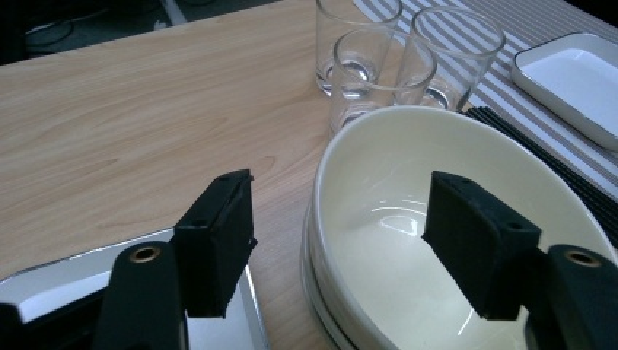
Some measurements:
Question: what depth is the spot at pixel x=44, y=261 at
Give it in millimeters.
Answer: That's 211 millimeters.

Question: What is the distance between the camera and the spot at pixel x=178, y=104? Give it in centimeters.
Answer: I'd estimate 30.4 centimeters.

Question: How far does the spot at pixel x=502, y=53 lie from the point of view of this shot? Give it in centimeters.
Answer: Its depth is about 38.3 centimeters.

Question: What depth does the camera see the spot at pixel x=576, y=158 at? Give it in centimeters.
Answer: The depth is 28.9 centimeters.

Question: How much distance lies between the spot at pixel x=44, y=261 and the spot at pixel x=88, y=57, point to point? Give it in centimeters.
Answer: Straight line: 23.2 centimeters.

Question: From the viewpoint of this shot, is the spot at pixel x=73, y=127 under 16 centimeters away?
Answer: No.

